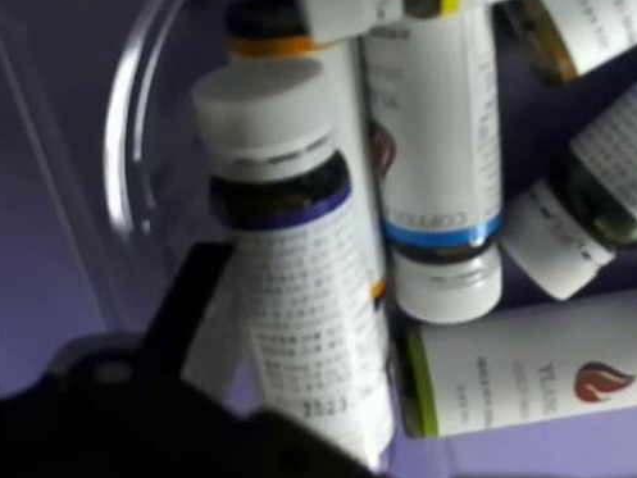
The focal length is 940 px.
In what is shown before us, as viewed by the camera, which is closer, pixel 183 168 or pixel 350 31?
pixel 350 31

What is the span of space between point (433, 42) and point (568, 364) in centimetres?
7.9

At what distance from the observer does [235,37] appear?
15.2cm

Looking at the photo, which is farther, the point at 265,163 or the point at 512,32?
the point at 512,32

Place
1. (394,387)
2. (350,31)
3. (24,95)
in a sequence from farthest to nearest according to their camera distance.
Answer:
1. (394,387)
2. (24,95)
3. (350,31)

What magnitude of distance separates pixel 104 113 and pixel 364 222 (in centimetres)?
5.8

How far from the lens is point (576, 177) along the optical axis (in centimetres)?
17.8

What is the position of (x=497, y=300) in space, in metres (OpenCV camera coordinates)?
(0.035, 0.012, 0.188)

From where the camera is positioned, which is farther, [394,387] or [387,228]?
[394,387]

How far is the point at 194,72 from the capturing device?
18.3cm

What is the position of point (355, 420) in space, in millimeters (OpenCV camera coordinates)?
(7, 34, 179)

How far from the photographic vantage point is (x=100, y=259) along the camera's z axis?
202 mm

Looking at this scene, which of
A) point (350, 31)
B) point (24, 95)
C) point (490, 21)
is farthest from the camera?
point (24, 95)

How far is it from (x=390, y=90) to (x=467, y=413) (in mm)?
75

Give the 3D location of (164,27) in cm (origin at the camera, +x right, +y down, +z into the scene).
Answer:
(-3.0, -4.1, 17.8)

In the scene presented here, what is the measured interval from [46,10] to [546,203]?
4.04 inches

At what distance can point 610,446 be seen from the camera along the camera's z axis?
0.227 meters

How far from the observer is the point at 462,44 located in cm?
15.3

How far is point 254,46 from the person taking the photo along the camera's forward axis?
0.494ft

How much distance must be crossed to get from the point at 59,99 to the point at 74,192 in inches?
0.81

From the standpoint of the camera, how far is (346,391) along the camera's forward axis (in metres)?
0.175

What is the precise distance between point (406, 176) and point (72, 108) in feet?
0.228

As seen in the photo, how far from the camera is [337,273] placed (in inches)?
6.40
